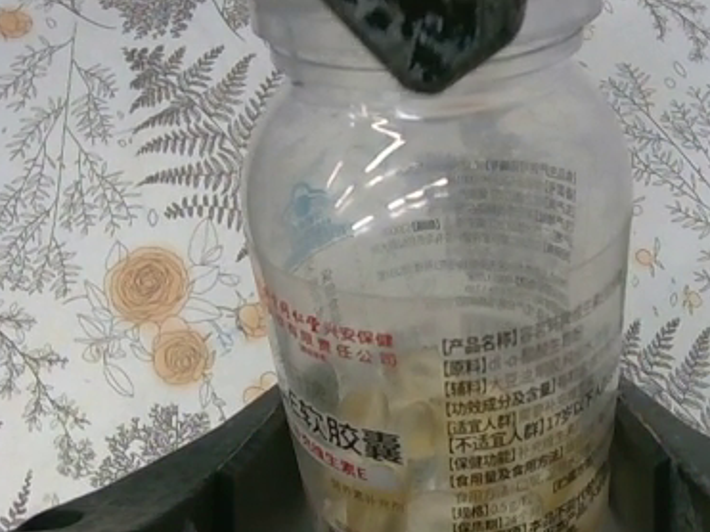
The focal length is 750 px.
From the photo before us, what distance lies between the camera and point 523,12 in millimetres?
62

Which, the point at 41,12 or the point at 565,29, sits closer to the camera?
the point at 565,29

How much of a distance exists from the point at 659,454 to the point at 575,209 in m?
0.04

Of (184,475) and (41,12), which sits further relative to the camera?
(41,12)

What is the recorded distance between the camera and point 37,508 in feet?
1.18

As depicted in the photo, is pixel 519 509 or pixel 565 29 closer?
pixel 565 29

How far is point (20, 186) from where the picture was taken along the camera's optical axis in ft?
1.35

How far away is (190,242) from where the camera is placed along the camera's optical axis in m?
0.40

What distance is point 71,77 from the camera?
0.43m

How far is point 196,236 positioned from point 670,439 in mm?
327

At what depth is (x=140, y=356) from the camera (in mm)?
379

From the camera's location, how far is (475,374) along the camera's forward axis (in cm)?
8.7

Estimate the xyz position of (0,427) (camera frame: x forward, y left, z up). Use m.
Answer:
(0.373, 0.164, -0.076)

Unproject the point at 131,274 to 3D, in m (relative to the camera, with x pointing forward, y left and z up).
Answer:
(0.393, 0.110, -0.005)

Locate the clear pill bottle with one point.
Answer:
(435, 284)

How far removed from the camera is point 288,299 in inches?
3.56

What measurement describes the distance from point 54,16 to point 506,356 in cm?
42.9
